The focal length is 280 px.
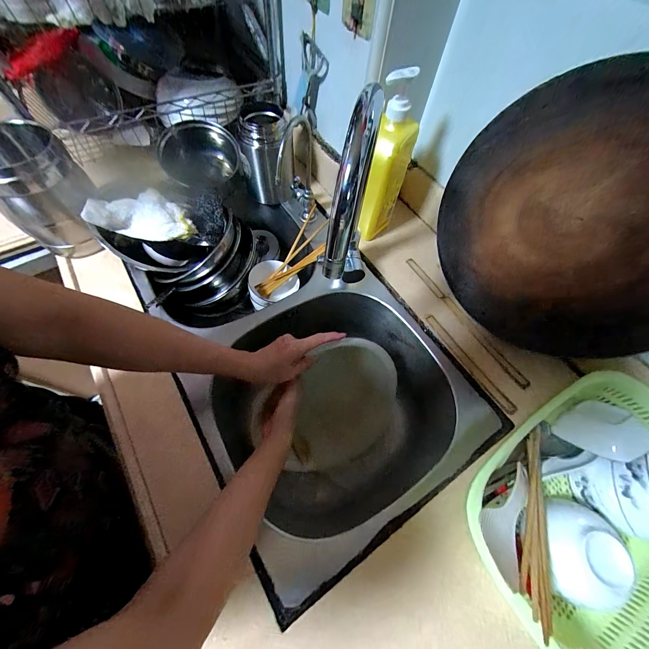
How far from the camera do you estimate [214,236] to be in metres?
0.546

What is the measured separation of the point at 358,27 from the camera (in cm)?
40.5

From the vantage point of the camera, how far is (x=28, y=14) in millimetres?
423

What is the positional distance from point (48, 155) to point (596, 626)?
99.0 centimetres

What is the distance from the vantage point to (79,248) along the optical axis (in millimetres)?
545

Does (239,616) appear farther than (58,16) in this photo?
No

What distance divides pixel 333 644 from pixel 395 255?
0.602 metres

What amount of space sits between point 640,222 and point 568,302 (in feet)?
0.382

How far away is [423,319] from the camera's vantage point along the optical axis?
1.779 feet

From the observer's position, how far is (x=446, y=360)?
52.2 centimetres

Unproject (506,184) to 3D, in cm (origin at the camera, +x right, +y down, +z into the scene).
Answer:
(26.3, -20.3, 41.0)

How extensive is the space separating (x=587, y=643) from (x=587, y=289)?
0.416 meters

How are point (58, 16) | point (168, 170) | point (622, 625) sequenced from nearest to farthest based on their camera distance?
point (622, 625) < point (58, 16) < point (168, 170)

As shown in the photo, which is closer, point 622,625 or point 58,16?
point 622,625

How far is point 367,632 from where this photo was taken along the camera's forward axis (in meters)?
0.339

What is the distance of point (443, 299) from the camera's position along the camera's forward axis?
1.849ft

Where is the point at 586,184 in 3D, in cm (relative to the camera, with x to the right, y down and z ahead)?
(31.8, -16.9, 34.5)

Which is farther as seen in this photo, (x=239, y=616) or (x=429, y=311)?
(x=429, y=311)

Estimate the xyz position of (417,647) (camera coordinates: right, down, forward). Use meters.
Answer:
(0.108, 0.374, 0.330)

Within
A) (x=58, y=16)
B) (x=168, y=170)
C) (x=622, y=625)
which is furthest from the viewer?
(x=168, y=170)

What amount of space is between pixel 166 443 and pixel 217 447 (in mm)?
76

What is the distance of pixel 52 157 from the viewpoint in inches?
17.87

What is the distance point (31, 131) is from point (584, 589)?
39.24 inches
